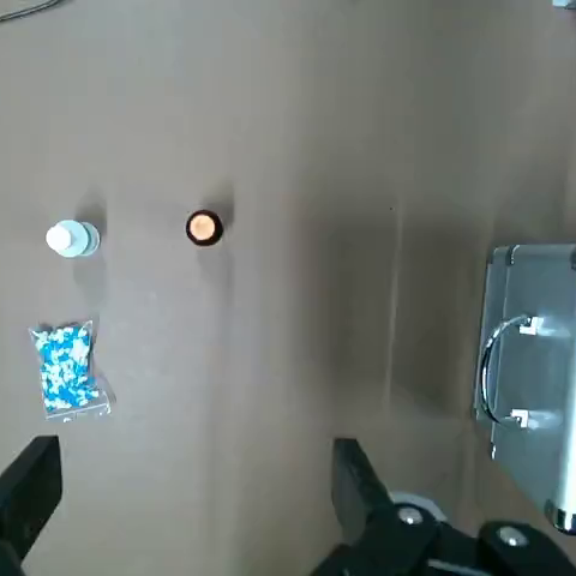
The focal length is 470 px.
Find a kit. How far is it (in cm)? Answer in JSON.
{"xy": [545, 407], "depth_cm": 43.9}
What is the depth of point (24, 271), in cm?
64.9
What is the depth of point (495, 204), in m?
0.633
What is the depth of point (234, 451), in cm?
67.3
